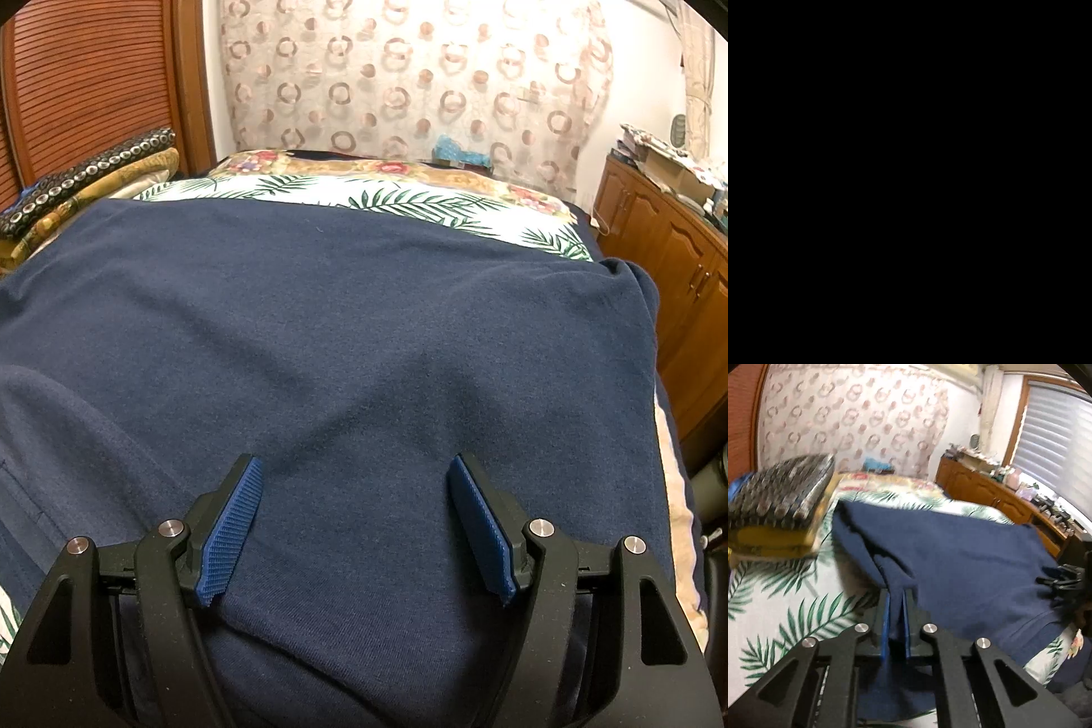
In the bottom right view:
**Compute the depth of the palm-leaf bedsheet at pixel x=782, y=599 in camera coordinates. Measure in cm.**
I'd say 14.1 centimetres.

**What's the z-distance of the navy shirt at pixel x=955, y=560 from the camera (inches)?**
10.2 inches, roughly.

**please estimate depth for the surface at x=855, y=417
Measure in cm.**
146.3 centimetres from the camera.

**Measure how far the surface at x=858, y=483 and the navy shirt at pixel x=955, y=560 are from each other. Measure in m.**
My estimate is 1.131 metres.

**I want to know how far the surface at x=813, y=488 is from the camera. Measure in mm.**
The surface at x=813, y=488 sits about 193 millimetres away.

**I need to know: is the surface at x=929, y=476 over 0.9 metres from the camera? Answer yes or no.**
Yes

